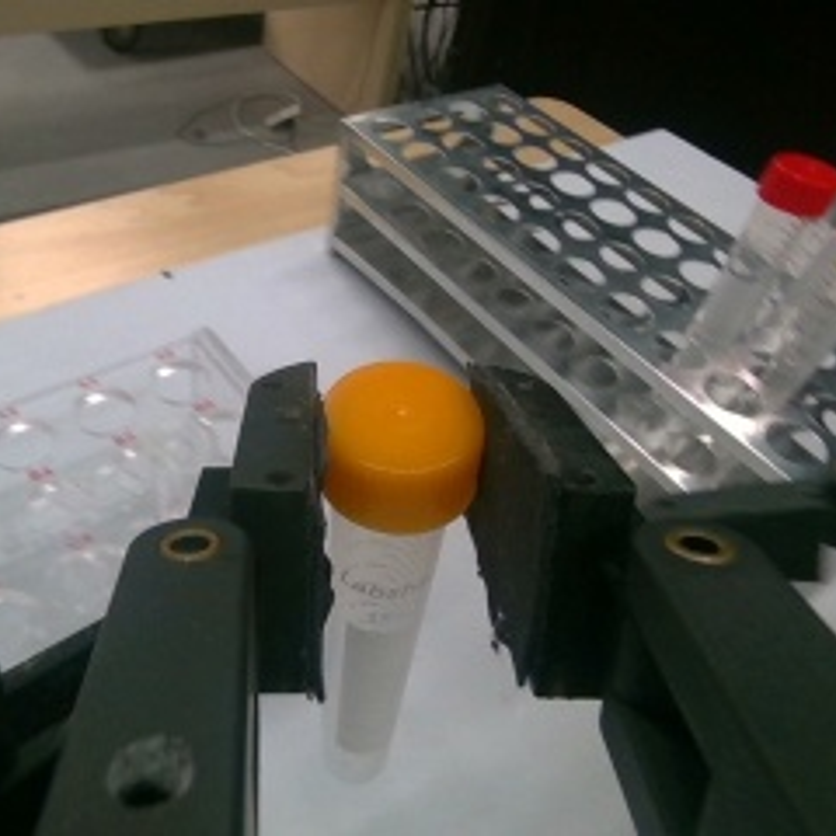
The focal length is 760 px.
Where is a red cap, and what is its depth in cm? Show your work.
Position in the image: (802, 182)
Opposite edges: (768, 169), (830, 200)
Apparent span = sqrt((830 - 768)^2 + (200 - 169)^2) = 69 px
True span: about 2.0 cm
Distance from the camera = focal length * true span / apparent span = 760 * 2.0 / 69 = 22.0 cm
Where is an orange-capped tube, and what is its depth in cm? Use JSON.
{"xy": [402, 409], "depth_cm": 9.9}
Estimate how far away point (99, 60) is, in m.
2.10
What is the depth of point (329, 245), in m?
0.39
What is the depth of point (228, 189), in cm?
46.7
